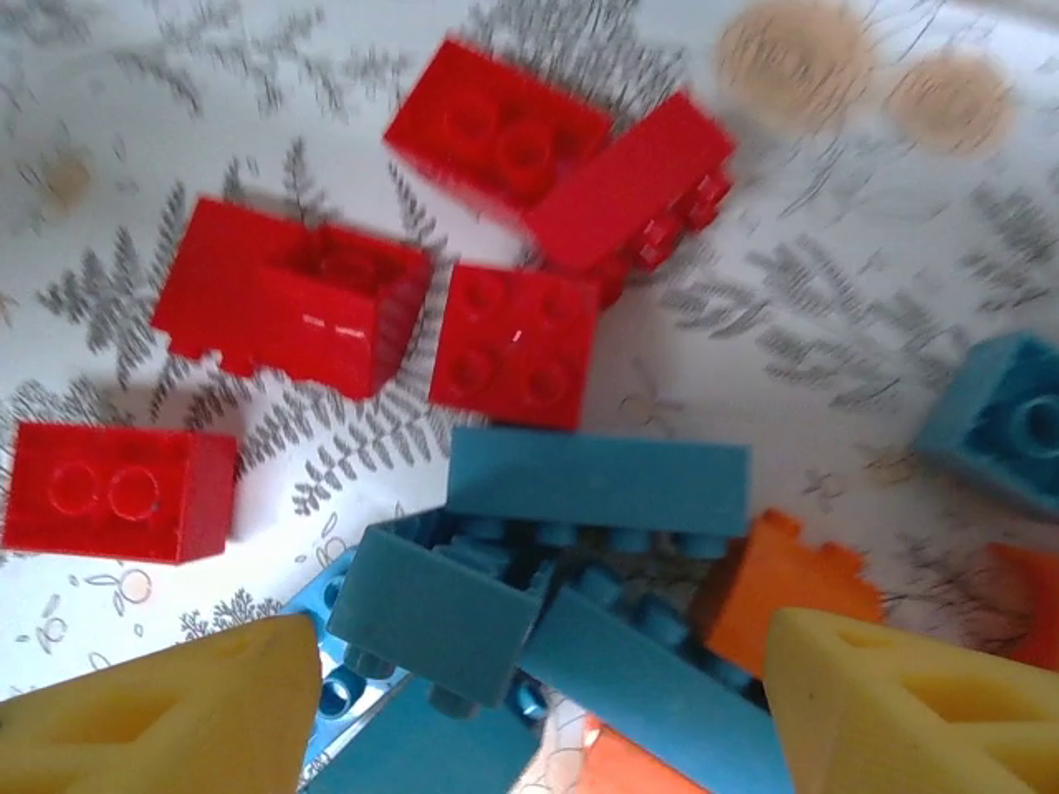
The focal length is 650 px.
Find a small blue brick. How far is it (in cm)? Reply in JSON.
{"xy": [436, 612], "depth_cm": 10.4}
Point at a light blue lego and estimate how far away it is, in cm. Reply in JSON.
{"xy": [631, 487], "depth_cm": 13.5}
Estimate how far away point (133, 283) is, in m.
0.185
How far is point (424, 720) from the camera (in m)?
0.137
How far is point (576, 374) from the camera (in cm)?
13.1
